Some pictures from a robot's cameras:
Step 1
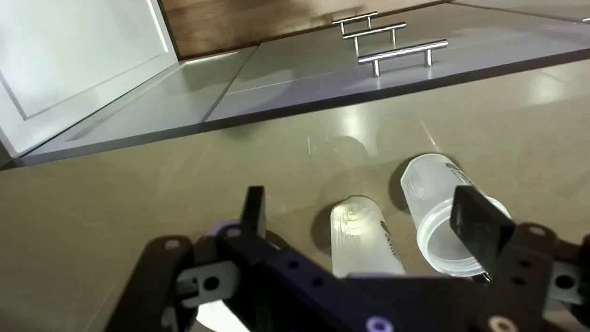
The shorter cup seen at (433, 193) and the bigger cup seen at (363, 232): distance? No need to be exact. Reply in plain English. roughly 0.09 metres
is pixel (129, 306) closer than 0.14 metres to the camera yes
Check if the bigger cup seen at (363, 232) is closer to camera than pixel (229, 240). no
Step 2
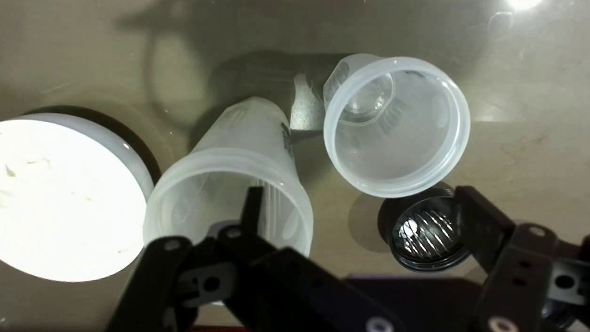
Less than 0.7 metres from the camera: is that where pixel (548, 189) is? yes
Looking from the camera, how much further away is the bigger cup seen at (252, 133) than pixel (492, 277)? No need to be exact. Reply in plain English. Roughly 0.13 metres.
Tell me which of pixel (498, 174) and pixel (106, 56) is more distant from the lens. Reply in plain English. The farther one is pixel (498, 174).
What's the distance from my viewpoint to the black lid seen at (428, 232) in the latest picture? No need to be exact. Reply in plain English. It's about 0.36 metres away.
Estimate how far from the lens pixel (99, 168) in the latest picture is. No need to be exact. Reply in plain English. About 0.29 metres from the camera.
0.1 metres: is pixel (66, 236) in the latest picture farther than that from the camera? yes
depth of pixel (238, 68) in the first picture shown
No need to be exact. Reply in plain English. It's about 0.85 metres away.
